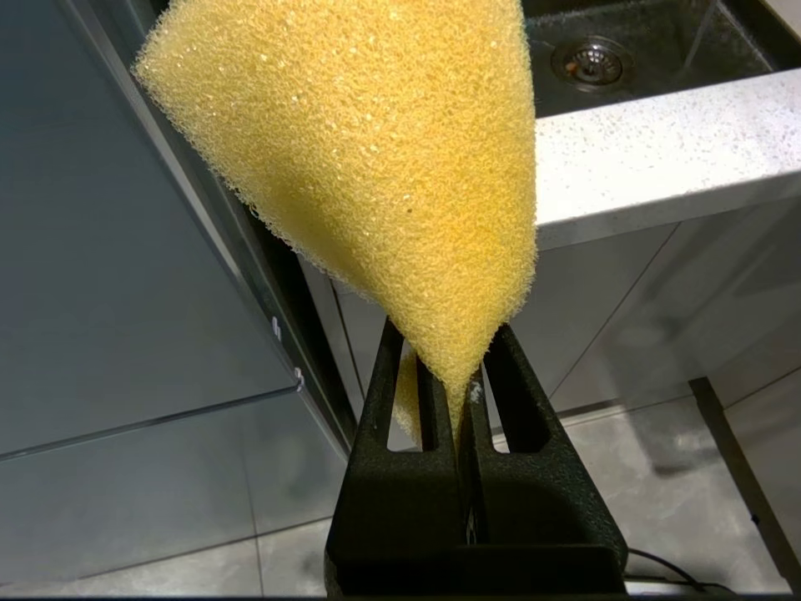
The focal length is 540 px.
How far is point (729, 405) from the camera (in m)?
1.025
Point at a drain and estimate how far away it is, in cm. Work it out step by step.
Location: (591, 61)
Edge pixels: (557, 76), (629, 54)
Size in the image = sqrt((629 - 557)^2 + (76 - 54)^2) = 75 px
Physical size: about 11.2 cm
Distance from the camera = focal length * physical size / size in the image = 540 * 11.2 / 75 = 80.6 cm
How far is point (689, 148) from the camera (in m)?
0.420
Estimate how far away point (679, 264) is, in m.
0.528
